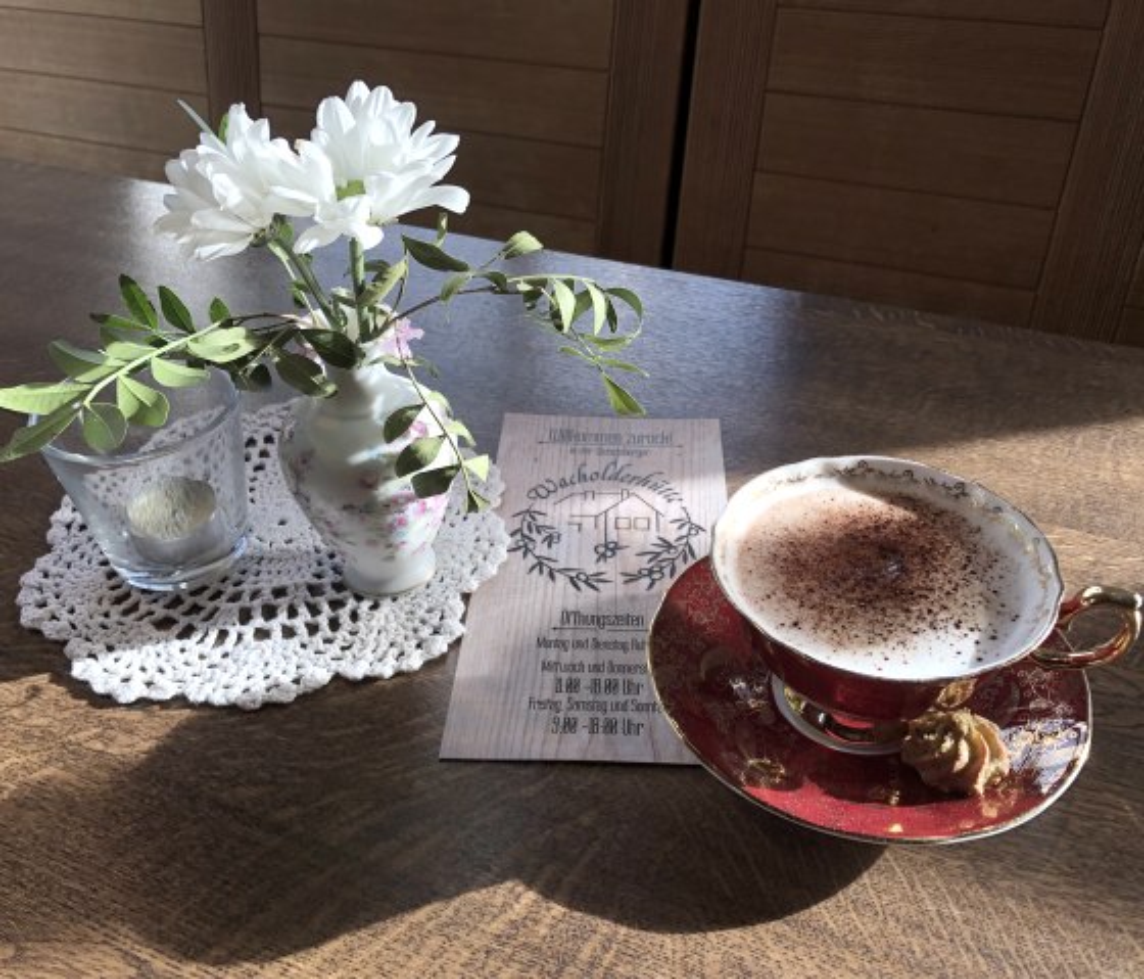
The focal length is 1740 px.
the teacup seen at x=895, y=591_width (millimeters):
95
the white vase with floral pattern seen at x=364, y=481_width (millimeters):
56
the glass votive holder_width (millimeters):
76
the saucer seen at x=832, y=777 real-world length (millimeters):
137
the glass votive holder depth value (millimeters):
618
